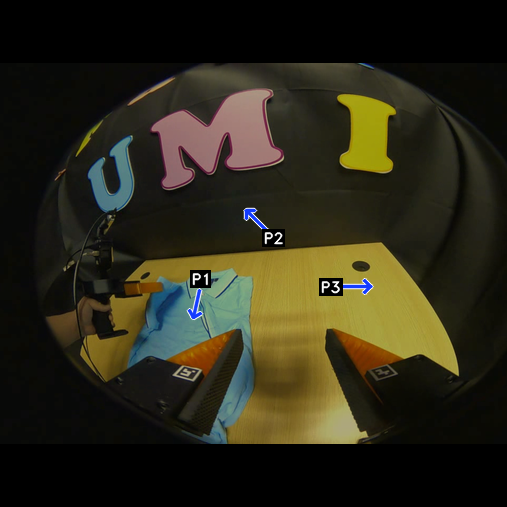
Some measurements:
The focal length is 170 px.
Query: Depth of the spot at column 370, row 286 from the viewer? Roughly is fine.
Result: 35 cm
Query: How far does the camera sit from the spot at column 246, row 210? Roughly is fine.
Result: 49 cm
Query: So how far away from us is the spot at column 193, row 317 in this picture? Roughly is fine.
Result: 39 cm
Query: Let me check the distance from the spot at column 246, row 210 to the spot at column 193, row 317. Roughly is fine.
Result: 37 cm
